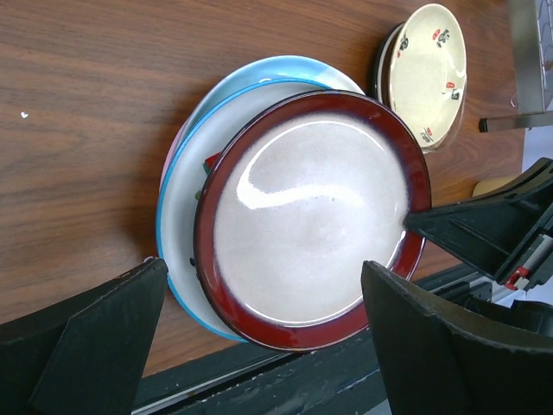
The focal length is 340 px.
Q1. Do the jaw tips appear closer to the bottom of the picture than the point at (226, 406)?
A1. No.

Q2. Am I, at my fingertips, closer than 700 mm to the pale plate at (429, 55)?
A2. Yes.

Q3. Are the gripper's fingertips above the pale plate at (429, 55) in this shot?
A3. No.

